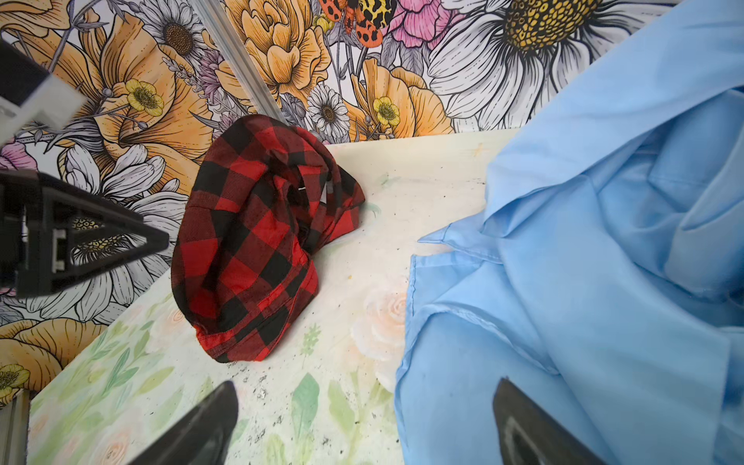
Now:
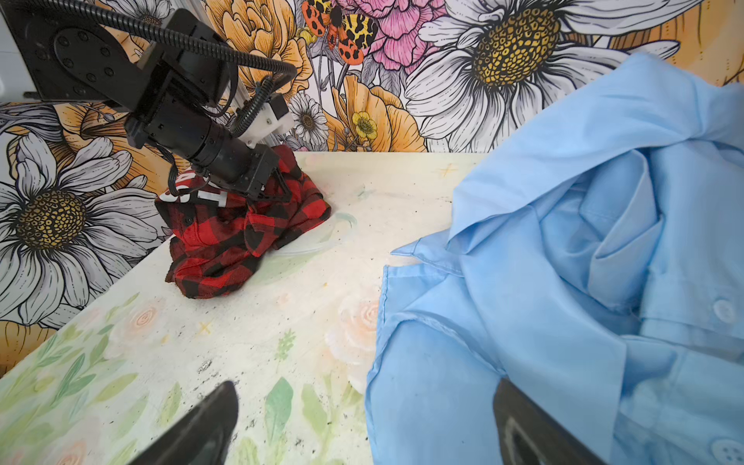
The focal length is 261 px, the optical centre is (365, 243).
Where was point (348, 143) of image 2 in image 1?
[370, 132]
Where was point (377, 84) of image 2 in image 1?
[398, 65]
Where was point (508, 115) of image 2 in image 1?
[548, 82]
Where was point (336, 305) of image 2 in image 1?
[361, 298]
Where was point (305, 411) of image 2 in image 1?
[331, 408]
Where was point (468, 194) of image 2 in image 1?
[505, 169]
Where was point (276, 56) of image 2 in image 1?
[294, 49]
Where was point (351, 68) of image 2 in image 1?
[370, 51]
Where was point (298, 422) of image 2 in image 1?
[325, 420]
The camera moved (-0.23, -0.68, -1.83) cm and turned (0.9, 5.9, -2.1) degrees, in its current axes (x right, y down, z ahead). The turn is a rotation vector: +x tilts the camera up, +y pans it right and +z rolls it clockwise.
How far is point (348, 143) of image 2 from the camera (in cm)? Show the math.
In image 1: (370, 132)
Lens distortion: small
With the camera's turn undone = (370, 132) rotated by (-0.9, -5.9, 2.1) degrees = (347, 136)
Parallax in y = 136 - 143 = -7 px, too small to triangulate
Depth by eye: about 61.9 cm
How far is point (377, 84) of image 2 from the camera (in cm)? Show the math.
In image 1: (398, 65)
Lens distortion: small, but non-square pixels can throw off triangulation
Depth by eye: about 48.6 cm
